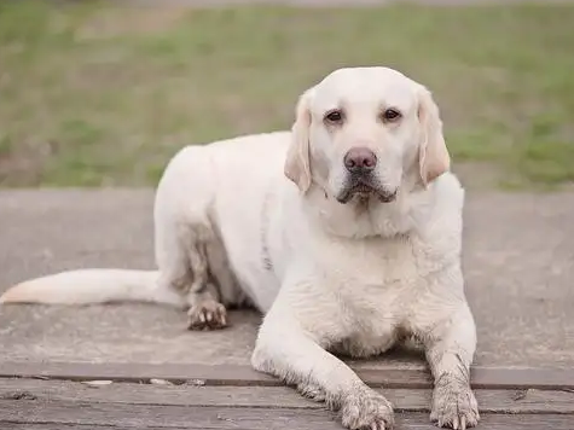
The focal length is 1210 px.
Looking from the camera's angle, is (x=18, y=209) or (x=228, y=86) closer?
(x=18, y=209)

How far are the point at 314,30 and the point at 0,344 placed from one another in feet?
27.8

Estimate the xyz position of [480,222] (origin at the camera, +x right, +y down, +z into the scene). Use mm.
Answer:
(1027, 42, 6417)

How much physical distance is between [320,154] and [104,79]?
7.35 metres

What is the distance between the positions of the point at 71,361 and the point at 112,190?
10.1 feet

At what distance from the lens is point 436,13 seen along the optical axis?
13269mm

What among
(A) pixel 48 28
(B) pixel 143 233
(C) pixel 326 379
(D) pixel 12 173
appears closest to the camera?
(C) pixel 326 379

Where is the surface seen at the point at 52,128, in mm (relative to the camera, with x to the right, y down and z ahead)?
(-1855, -684, 9597)

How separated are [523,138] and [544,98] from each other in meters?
1.22

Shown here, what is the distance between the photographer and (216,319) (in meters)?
4.78

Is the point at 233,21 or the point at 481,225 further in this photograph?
the point at 233,21

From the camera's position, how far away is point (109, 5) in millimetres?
13567

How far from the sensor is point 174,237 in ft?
16.4

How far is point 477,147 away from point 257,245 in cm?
435

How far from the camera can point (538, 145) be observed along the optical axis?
8737mm

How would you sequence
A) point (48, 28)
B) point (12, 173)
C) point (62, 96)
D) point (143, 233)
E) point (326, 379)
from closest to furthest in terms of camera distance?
point (326, 379)
point (143, 233)
point (12, 173)
point (62, 96)
point (48, 28)

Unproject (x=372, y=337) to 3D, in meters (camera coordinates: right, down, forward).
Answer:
(0.30, 0.42, 4.19)

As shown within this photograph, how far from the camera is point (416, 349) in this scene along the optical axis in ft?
14.2

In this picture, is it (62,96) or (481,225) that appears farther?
(62,96)

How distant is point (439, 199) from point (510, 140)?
491cm

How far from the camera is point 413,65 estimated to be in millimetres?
11213

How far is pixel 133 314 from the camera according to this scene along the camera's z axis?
4.99m

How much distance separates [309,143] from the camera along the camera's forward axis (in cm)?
414
